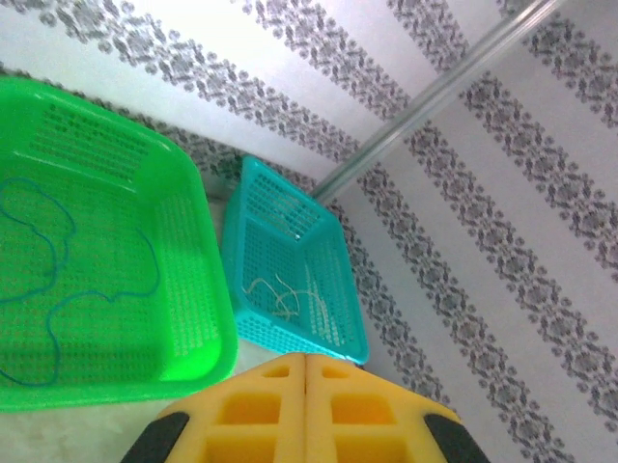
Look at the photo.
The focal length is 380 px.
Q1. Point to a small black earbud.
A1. not in view

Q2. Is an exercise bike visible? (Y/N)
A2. N

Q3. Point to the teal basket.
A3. (333,260)

